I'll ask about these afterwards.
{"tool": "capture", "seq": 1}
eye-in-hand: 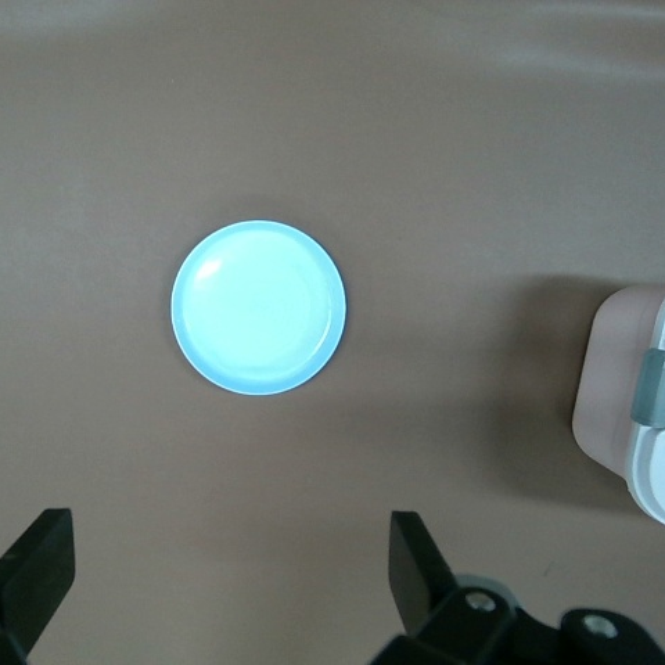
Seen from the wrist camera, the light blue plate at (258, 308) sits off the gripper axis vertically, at 2.3 inches up.
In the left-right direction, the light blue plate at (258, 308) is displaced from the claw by 0.1 inches right.
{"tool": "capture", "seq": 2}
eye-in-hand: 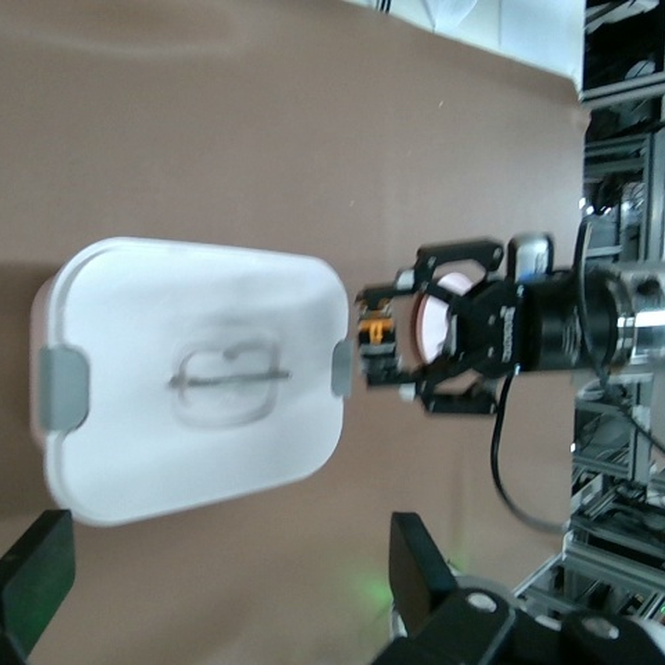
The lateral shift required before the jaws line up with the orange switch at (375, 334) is 4.0 inches right.
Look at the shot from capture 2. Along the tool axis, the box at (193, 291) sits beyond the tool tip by 12.4 inches.
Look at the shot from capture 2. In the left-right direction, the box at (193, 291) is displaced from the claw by 2.1 inches left.
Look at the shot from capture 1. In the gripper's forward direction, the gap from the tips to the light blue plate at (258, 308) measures 16.9 inches.
